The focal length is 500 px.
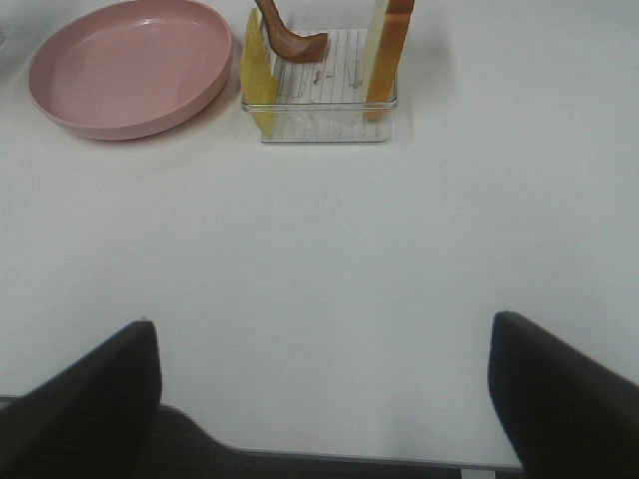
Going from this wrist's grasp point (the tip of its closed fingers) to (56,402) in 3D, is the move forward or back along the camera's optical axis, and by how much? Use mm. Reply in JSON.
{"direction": "back", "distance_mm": 39}

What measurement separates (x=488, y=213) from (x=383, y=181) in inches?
3.43

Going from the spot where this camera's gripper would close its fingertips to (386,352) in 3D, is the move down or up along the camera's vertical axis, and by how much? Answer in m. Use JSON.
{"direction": "down", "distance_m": 0.057}

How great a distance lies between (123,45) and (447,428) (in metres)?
0.49

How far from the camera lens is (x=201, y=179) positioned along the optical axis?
0.44 meters

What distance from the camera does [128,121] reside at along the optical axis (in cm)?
47.6

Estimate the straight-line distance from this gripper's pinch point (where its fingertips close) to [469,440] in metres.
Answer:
0.22

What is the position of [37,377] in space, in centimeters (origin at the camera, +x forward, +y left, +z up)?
(34.5, 19.3, -10.8)

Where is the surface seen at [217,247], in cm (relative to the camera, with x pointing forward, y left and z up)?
(39.3, 8.1, -2.2)

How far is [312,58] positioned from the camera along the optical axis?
0.51 meters

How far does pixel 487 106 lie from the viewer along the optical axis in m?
0.46

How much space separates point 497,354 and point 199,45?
498 millimetres

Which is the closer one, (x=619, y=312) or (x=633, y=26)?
(x=619, y=312)

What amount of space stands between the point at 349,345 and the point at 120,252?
0.20 metres

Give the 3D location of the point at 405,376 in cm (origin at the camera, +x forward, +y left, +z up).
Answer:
(32.5, -5.6, -10.1)

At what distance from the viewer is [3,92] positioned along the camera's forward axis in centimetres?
52.6

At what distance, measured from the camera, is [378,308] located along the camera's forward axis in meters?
0.35

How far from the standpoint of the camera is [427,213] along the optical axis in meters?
0.40

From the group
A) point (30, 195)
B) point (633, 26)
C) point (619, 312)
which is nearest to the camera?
point (619, 312)

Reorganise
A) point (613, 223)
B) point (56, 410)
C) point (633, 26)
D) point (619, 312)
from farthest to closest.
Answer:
1. point (633, 26)
2. point (613, 223)
3. point (619, 312)
4. point (56, 410)

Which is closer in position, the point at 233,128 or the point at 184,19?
the point at 233,128

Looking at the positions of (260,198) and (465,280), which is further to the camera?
(260,198)

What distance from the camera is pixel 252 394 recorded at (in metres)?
0.33

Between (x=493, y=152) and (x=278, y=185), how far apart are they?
0.19 meters

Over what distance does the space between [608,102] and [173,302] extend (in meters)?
0.41

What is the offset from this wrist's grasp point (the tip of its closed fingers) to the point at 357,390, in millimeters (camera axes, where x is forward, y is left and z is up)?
(202, -24, -78)

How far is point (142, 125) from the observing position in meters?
0.45
